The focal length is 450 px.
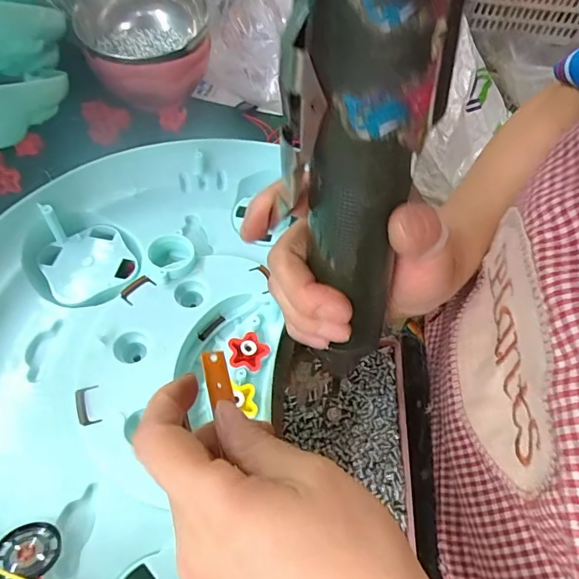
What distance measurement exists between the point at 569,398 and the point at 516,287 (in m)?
0.062

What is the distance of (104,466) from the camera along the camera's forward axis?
0.236 m

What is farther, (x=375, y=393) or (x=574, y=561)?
(x=375, y=393)

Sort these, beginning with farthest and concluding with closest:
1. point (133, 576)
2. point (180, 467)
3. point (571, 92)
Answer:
point (571, 92) → point (133, 576) → point (180, 467)

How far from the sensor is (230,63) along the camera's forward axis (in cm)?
46.8

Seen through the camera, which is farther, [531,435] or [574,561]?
[531,435]

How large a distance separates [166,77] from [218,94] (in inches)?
3.14

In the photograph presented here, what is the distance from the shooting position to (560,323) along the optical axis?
15.5cm

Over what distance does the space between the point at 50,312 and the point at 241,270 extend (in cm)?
12.3

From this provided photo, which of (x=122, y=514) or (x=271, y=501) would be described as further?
(x=122, y=514)

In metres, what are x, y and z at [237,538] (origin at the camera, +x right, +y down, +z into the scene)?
(-0.016, 0.079, 0.143)

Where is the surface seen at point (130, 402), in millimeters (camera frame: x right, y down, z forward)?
(-89, 64, 253)

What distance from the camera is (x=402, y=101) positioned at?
0.460ft

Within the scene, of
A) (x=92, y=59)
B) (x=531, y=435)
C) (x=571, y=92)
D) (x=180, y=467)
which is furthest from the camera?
(x=92, y=59)

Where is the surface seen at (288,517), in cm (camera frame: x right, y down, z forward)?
(0.0, 7.4, 14.6)

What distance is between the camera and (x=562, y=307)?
15.5 centimetres

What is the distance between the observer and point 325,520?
5.82 inches

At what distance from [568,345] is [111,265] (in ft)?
0.871

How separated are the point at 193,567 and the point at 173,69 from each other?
39.5 centimetres

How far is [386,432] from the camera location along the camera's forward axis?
294 millimetres

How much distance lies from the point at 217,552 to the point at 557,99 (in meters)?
0.328

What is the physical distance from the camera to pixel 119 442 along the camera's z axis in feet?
0.792

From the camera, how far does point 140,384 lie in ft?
0.857
